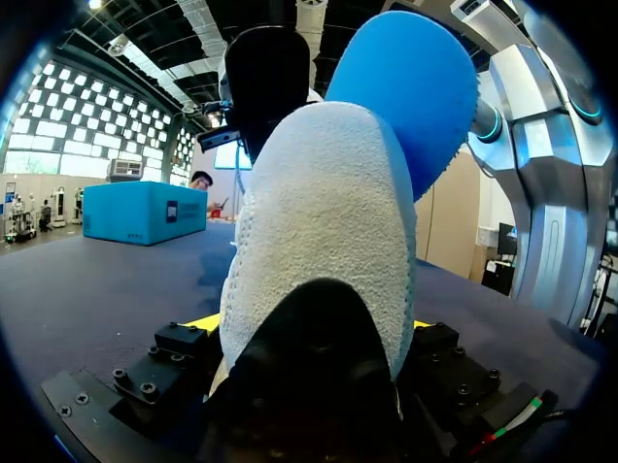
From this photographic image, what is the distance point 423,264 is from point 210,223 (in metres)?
0.877

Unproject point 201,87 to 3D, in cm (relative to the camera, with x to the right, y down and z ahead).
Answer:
(-270.0, -366.4, 372.5)

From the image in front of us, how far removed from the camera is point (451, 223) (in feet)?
7.207

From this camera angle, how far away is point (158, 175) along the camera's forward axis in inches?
180.61

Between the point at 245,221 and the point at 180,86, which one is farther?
the point at 180,86

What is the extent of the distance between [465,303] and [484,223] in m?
3.061

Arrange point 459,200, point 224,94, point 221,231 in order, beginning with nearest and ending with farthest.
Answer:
point 224,94, point 221,231, point 459,200

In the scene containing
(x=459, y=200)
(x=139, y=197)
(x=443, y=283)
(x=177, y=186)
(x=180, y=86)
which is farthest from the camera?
(x=180, y=86)

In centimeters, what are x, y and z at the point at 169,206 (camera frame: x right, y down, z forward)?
(-34.4, -6.5, 42.1)

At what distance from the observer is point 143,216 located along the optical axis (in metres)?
0.333

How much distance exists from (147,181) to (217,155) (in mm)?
1476

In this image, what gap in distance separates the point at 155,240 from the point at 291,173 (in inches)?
17.97

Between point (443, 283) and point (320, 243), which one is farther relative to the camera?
point (443, 283)

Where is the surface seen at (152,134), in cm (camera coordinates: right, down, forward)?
(-450.9, -284.5, 414.1)

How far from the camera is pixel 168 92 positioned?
3.554 metres

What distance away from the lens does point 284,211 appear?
0.062 metres

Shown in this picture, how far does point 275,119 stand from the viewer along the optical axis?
15.3 cm

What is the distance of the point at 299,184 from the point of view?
0.208 ft

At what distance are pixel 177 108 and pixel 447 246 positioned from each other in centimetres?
715.3

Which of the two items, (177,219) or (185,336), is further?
(177,219)

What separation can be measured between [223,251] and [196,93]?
227.60 inches

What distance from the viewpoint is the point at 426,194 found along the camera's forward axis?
2.190 m

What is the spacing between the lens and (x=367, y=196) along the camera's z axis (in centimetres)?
6.1
